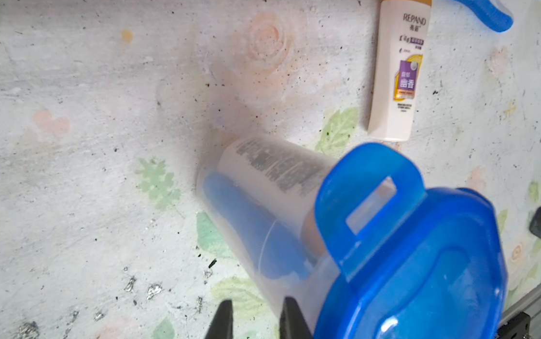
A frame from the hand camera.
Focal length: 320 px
**Question:** What's the distance from my viewpoint to the spot at (39, 109)?
**Answer:** Looks like 0.162 m.

**Question:** Is the spot at (209, 314) further back in the scene than the spot at (20, 314)? Return a boolean.
**Answer:** True

**Question:** How much distance separates the camera from the spot at (270, 11)?
**Answer:** Around 0.210 m.

**Question:** Is the separation between the spot at (253, 314) and the camera under 0.6 m? Return a boolean.
**Answer:** True

**Question:** Depth of the spot at (205, 231) from the viewer?
**Answer:** 0.227 m, roughly.

**Question:** Looking at this photo, what's the depth of the spot at (438, 60)?
**Answer:** Somewhere near 0.302 m.

**Question:** Calculate the distance from the spot at (205, 231) to the spot at (209, 314).
**Answer:** Just about 0.061 m.

